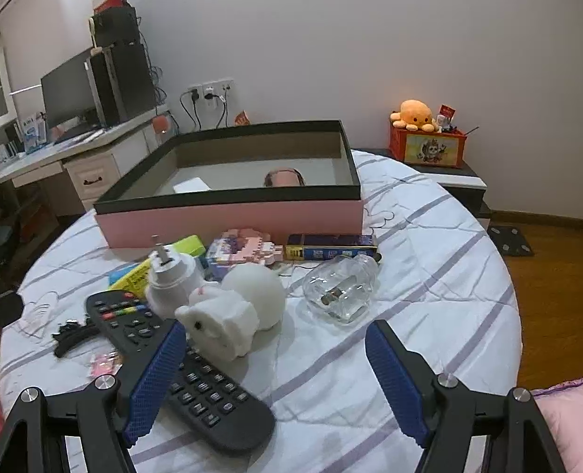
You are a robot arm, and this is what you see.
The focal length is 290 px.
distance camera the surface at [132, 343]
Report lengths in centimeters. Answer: 14.3 cm, roughly.
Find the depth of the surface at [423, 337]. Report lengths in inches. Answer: Approximately 6.7 in.
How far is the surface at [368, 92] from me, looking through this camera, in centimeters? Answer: 119.2 cm or so.
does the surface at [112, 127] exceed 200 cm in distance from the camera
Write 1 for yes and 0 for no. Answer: 0
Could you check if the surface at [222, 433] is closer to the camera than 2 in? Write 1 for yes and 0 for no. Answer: 0
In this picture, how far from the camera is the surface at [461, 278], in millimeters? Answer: It's 208 mm away.
